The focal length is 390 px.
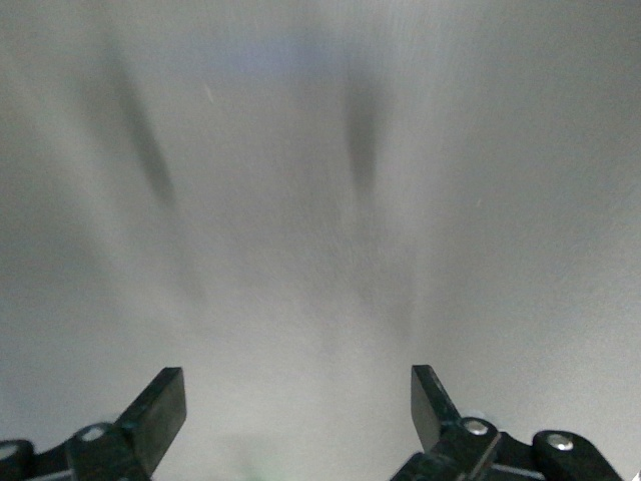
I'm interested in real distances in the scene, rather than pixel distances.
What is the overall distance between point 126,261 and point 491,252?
0.619 feet

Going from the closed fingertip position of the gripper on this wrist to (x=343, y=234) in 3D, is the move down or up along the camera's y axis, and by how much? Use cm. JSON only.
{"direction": "up", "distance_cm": 6.7}

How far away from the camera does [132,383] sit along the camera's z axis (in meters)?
0.25

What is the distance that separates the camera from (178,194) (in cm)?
18.1

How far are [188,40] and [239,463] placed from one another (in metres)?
0.30

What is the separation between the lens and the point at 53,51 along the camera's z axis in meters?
0.15

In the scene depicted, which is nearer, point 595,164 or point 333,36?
point 333,36

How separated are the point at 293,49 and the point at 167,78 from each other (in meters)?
0.05

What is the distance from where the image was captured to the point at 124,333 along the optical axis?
0.23 meters

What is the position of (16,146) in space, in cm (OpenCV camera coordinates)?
(-13.4, -4.3, 16.8)

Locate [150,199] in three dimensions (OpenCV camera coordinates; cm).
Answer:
(-8.1, -2.1, 18.2)

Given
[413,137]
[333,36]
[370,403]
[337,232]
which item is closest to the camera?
[333,36]

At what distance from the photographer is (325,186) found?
0.18 metres

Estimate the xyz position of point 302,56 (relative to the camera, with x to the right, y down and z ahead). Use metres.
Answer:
(-0.008, -0.073, 0.149)

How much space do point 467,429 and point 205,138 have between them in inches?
5.70

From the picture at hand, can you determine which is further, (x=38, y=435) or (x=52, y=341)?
(x=38, y=435)

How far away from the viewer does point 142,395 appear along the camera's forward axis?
0.418 ft

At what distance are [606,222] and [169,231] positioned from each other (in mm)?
216

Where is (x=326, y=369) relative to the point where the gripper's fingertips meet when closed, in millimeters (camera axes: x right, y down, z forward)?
(12, 17, 83)

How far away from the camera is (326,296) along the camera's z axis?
0.21 meters

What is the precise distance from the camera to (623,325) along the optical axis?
22.7cm

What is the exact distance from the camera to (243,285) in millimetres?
210

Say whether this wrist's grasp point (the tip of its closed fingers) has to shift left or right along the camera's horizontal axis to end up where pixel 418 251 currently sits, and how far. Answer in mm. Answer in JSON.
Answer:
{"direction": "right", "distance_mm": 59}

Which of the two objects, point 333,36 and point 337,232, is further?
point 337,232

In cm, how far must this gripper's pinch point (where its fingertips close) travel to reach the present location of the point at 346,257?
7.0

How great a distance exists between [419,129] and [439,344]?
0.13 meters

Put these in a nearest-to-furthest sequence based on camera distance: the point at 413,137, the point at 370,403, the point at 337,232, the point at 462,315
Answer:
the point at 413,137 < the point at 337,232 < the point at 462,315 < the point at 370,403
